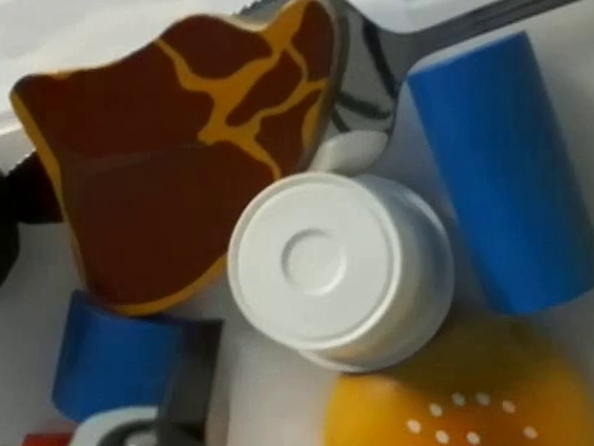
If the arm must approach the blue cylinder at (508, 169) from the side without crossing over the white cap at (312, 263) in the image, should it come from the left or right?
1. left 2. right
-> 2
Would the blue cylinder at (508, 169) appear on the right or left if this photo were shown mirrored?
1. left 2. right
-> 1
